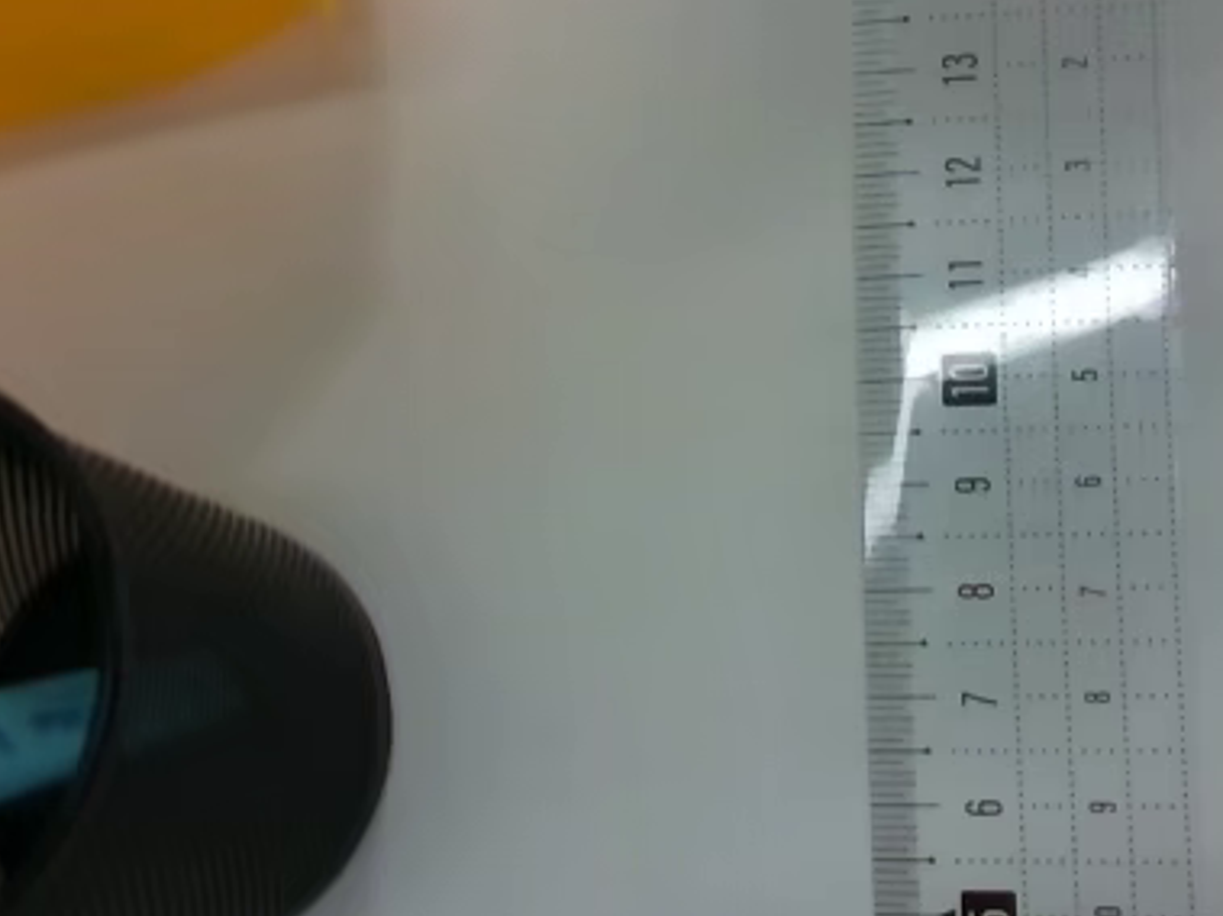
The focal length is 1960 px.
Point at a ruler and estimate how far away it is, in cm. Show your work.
Pixel: (1027, 720)
Opposite edges: (867, 531), (1176, 520)
Span in the image = sqrt((1176 - 867)^2 + (531 - 520)^2) = 309 px
Physical span: about 4.9 cm
Depth = focal length * physical span / span in the image = 1960 * 4.9 / 309 = 31.1 cm
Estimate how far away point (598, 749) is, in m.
0.333
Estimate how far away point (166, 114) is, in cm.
38.4
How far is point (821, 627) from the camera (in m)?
0.327
